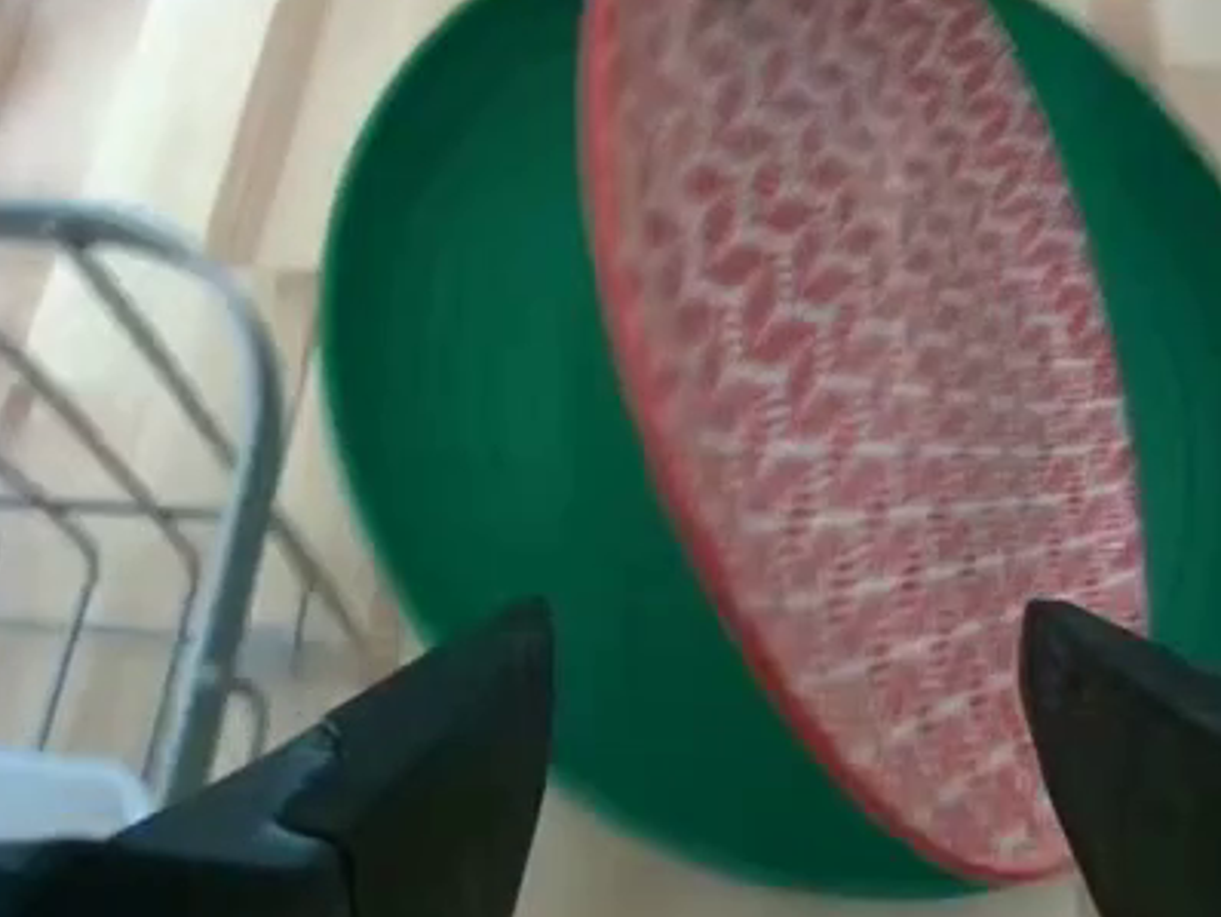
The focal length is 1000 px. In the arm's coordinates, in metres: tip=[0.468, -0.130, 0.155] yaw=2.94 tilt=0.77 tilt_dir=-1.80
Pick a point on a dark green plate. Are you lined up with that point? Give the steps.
Dark green plate: at (504, 501)
Going straight down, the gripper lands at: (731, 780)
Gap right in the picture ≈ -0.056 m
Gap up in the picture ≈ 0.065 m
Picture right, in the arm's axes = (cos(yaw), sin(yaw)) = (cos(2.94), sin(2.94)) = (-0.980, 0.200)
Picture up, in the arm's axes = (-sin(yaw), cos(yaw)) = (-0.200, -0.980)
Move = gap right × picture right + gap up × picture up = -0.056 × (-0.980, 0.200) + 0.065 × (-0.200, -0.980) = (0.042, -0.075) m
Goal = tip + move = (0.468, -0.130) + (0.042, -0.075) = (0.510, -0.205) m
Length of the move = √(0.042² + (-0.075)²) = 0.086 m
Lined up (within 0.02 m)? 0.086 ≥ 0.02, so no
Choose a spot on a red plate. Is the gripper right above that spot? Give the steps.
Red plate: at (854, 308)
Going straight down, the gripper lands at: (731, 780)
Gap right in the picture ≈ 0.019 m
Gap up in the picture ≈ 0.073 m
Picture right, in the arm's axes = (cos(yaw), sin(yaw)) = (cos(2.94), sin(2.94)) = (-0.980, 0.200)
Picture up, in the arm's axes = (-sin(yaw), cos(yaw)) = (-0.200, -0.980)
Move = gap right × picture right + gap up × picture up = 0.019 × (-0.980, 0.200) + 0.073 × (-0.200, -0.980) = (-0.033, -0.068) m
Goal = tip + move = (0.468, -0.130) + (-0.033, -0.068) = (0.435, -0.198) m
Length of the move = √((-0.033)² + (-0.068)²) = 0.076 m
Lined up (within 0.02 m)? 0.076 ≥ 0.02, so no
